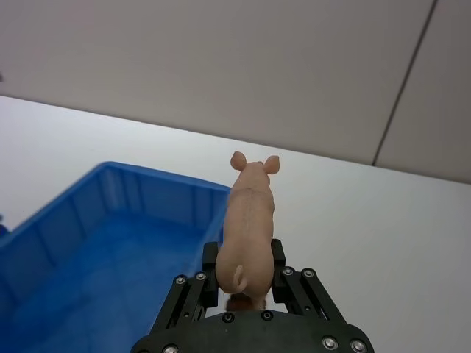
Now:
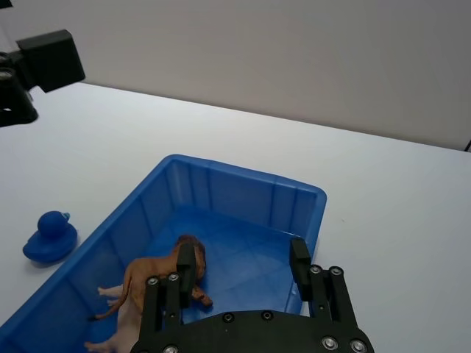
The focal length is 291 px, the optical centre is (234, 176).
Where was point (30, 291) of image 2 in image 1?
out of view
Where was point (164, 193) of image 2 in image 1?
[97, 197]
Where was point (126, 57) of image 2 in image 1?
[74, 78]
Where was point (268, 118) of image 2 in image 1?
[206, 135]
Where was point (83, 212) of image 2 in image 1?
[19, 218]
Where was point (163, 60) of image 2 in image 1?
[109, 82]
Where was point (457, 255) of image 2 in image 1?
[349, 244]
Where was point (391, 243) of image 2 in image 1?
[297, 236]
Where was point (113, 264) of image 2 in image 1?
[42, 257]
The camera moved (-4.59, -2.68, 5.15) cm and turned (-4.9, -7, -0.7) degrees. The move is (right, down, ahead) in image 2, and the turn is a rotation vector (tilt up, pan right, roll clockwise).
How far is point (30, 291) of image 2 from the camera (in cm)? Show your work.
In image 1: out of view, so can't triangulate
Estimated depth ≈ 28.3 cm
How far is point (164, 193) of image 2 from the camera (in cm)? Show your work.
In image 1: (97, 197)
Lens distortion: small
Without the rotation = (97, 197) rotated by (4.9, 7, 0.7) degrees = (138, 170)
Disparity in x = 138 − 164 = -26 px
Pixels from centre = 138 − 234 = -96 px
Depth = (focal length × move right − pixels from centre × move ahead) / disparity = (291 × (-4.59) − (-96) × 5.15) / (-26) = (-1335.69 − (-494.4)) / (-26) = -841.29 / (-26) = 32.4 cm
